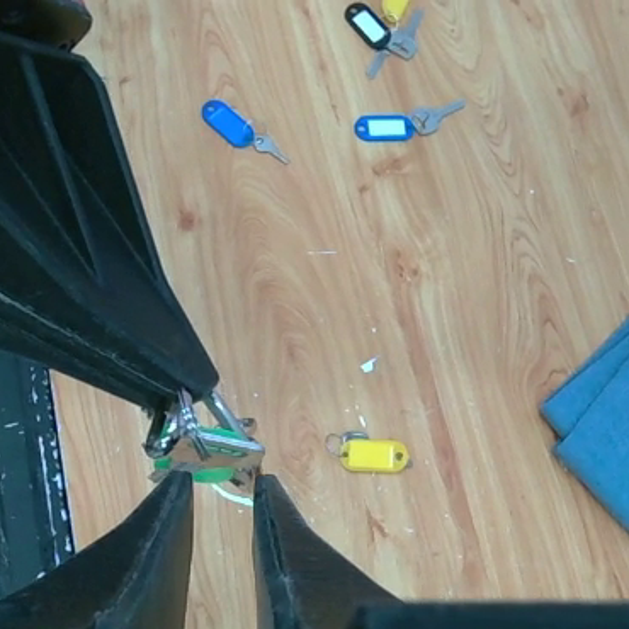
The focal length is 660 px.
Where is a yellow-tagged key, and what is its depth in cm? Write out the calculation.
Position in the image: (362, 454)
Edge pixels: (337, 452), (407, 452)
Size in the image = 407 − 337 = 70 px
Real size ≈ 5.0 cm
Depth = focal length × real size / size in the image = 660 × 5.0 / 70 = 47.1 cm
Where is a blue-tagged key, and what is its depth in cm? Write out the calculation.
Position in the image: (381, 126)
Edge pixels: (356, 127), (413, 127)
Size in the image = 413 − 356 = 57 px
Real size ≈ 4.8 cm
Depth = focal length × real size / size in the image = 660 × 4.8 / 57 = 55.6 cm
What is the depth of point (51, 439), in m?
0.453
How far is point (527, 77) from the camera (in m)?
0.560
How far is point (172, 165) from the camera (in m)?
0.509
